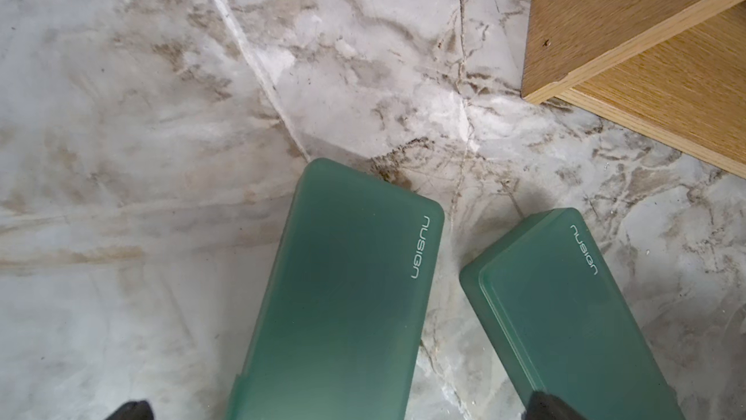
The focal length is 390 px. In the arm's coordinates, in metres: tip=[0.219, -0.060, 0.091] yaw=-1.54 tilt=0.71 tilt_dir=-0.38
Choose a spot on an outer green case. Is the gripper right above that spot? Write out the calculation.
Outer green case: at (319, 399)
Where the gripper would land: (294, 364)
Gap right in the picture ~ 0.010 m
Gap up in the picture ~ -0.012 m
Picture right, in the arm's axes = (cos(yaw), sin(yaw)) = (cos(-1.54), sin(-1.54)) = (0.031, -1.000)
Picture up, in the arm's axes = (-sin(yaw), cos(yaw)) = (1.000, 0.031)
Move = gap right * picture right + gap up * picture up = 0.010 * (0.031, -1.000) + (-0.012) * (1.000, 0.031) = (-0.012, -0.010) m
New position = tip + move = (0.219, -0.060) + (-0.012, -0.010) = (0.207, -0.070) m
Length of the move = sqrt((-0.012)**2 + (-0.010)**2) = 0.016 m
Lined up (within 0.02 m)? 0.016 < 0.02, so yes
